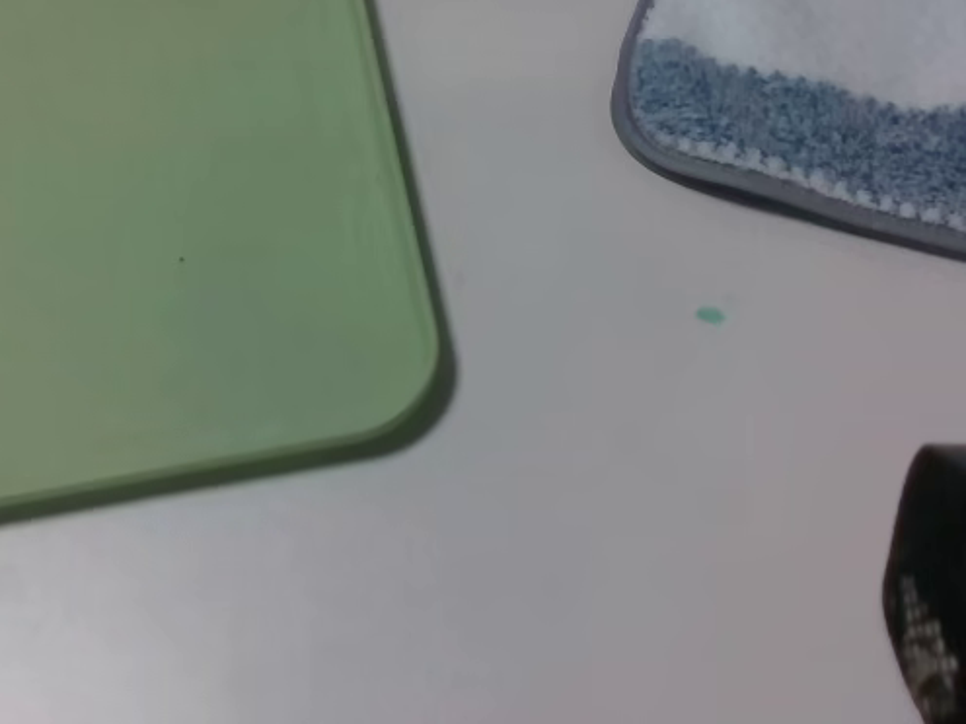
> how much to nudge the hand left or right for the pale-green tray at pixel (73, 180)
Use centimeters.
Left 10.9 cm.
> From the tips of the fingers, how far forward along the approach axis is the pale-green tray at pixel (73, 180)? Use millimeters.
330 mm.
